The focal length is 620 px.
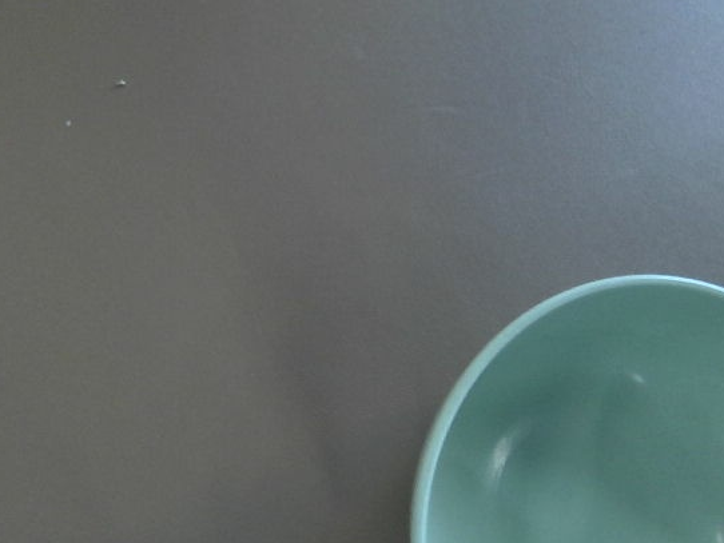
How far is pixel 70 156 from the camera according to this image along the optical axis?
0.205 m

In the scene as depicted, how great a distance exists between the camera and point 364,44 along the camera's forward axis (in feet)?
0.752

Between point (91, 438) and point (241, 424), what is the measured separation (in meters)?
0.045

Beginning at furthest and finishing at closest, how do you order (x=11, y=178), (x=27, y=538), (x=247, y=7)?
1. (x=247, y=7)
2. (x=11, y=178)
3. (x=27, y=538)

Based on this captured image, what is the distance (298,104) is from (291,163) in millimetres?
22

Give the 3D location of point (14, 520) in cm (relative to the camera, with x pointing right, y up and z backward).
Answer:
(-10.2, -7.3, -17.9)

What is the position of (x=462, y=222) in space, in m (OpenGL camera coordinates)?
(0.036, 0.017, -0.220)

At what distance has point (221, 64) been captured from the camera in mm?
220

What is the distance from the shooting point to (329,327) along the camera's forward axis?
0.672 feet

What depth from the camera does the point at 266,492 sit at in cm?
19.1

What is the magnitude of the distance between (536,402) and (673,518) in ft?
0.193

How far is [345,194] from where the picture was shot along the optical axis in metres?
0.216

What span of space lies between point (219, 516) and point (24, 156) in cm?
13.1

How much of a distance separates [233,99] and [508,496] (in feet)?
0.532

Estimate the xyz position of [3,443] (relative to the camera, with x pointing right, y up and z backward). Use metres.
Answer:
(-0.107, -0.051, -0.183)

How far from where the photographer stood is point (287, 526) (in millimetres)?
190

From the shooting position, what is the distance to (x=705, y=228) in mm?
234

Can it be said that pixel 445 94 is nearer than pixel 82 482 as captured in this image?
No

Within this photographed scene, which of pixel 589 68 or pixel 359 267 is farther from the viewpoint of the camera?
pixel 589 68

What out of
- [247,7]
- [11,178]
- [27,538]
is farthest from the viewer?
[247,7]

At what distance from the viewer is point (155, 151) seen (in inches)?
8.25

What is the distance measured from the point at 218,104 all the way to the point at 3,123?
0.069m

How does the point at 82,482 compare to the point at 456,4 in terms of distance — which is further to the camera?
the point at 456,4
